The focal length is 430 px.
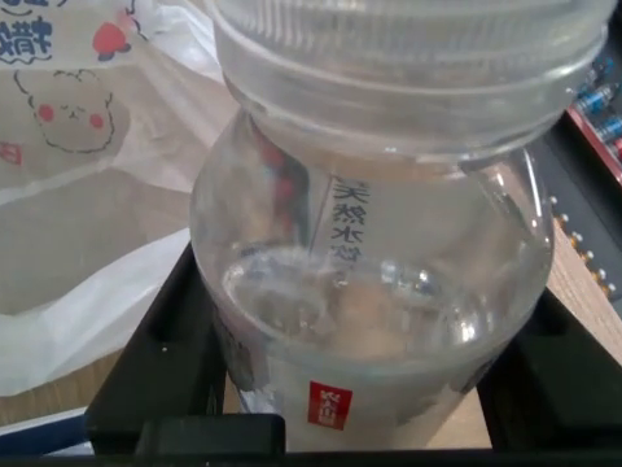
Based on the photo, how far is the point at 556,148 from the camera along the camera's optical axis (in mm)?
1657

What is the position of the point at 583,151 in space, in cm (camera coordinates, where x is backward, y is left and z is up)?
(-161.3, -102.3, 30.9)

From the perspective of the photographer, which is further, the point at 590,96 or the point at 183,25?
the point at 590,96

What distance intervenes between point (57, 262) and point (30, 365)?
96mm

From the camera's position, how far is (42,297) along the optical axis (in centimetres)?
24.1

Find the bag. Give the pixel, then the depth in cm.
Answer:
[3,169], 26.5 cm

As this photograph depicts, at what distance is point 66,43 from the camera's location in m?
0.278

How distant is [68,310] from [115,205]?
0.455 ft

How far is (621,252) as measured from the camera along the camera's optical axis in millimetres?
1576

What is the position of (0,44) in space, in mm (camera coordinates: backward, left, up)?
(-252, 188, 114)

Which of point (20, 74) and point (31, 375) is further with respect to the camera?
point (20, 74)

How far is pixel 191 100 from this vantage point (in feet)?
1.031

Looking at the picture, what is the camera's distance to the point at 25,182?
0.272 metres

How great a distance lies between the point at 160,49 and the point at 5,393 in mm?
222

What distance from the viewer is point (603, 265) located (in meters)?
1.600

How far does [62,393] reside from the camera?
0.217 m

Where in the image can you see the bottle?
(379, 260)

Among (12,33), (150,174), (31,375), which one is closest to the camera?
(31,375)

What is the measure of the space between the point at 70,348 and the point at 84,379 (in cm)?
4.6
